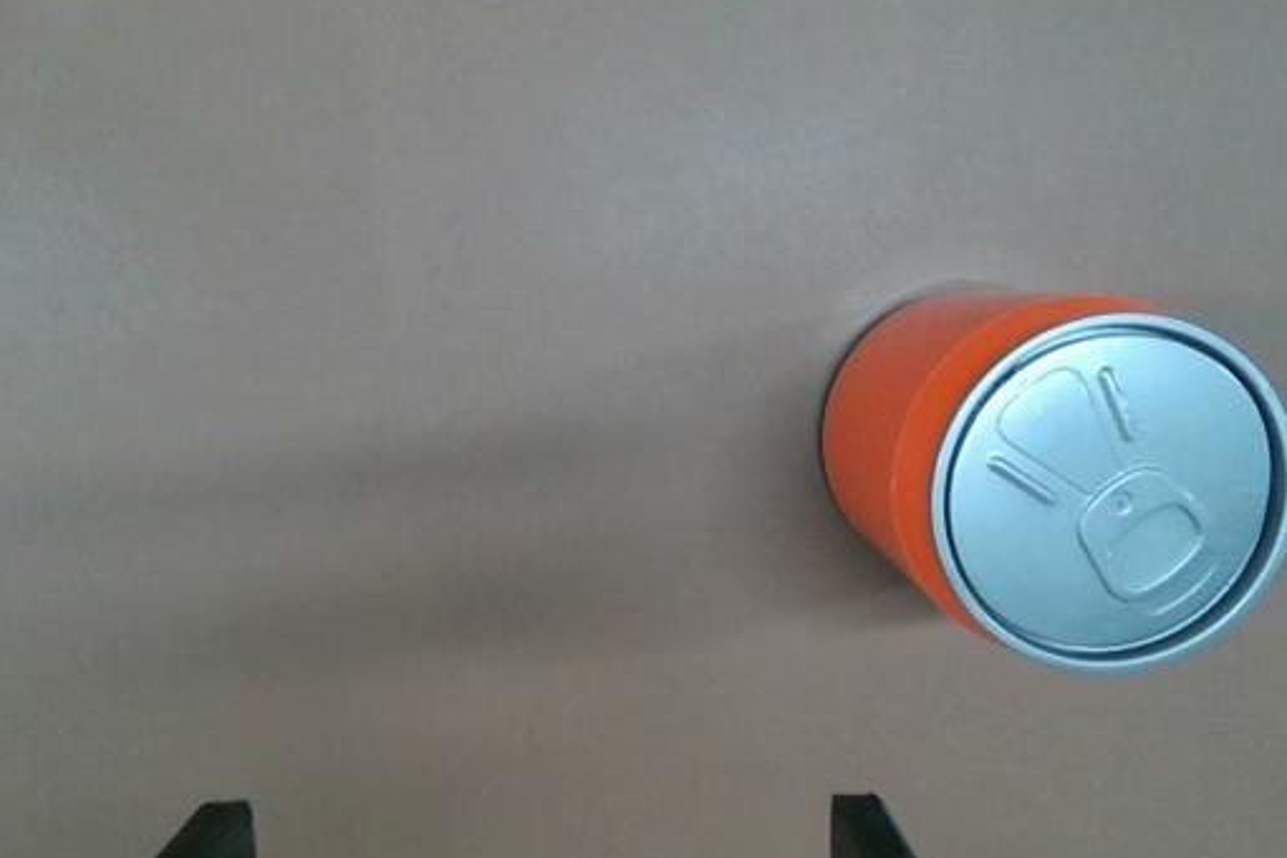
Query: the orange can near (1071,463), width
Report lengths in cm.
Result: 16.2 centimetres
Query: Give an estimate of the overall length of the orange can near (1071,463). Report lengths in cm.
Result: 24.2 centimetres
